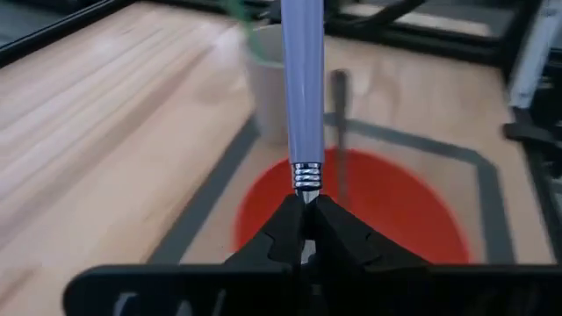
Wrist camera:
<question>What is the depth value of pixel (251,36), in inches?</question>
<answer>Somewhere near 11.1 in.</answer>
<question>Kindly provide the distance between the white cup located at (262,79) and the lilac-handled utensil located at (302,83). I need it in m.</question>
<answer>~0.171 m</answer>
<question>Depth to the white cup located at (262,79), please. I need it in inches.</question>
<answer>10.5 in or so.</answer>
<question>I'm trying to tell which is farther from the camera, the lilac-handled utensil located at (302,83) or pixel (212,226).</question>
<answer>Pixel (212,226) is the farther one.</answer>
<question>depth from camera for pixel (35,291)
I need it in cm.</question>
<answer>It's roughly 21.9 cm from the lens.</answer>
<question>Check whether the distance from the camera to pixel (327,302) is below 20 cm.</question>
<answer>Yes</answer>
